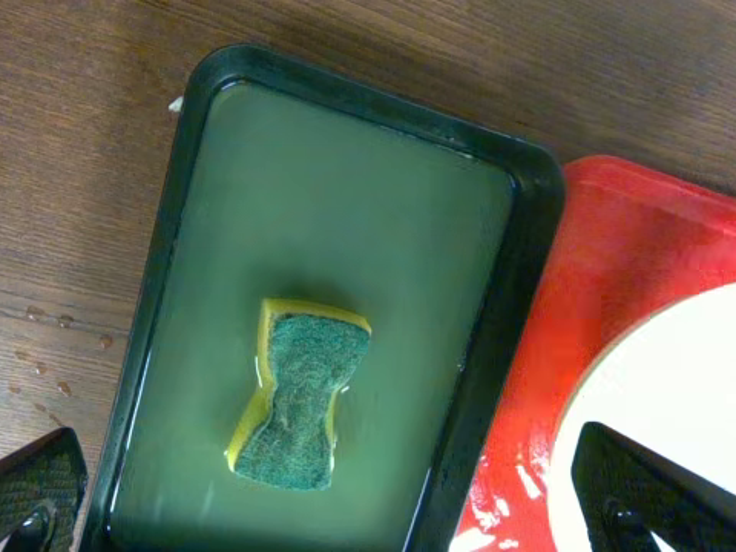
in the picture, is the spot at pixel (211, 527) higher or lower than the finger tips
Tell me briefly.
In the picture, the spot at pixel (211, 527) appears lower than the finger tips.
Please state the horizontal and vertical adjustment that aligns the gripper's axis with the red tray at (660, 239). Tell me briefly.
The gripper should go 20.5 cm right and 4.3 cm down.
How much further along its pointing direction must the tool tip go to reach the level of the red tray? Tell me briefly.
It's 21.8 cm.
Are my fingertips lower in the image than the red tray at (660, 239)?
Yes.
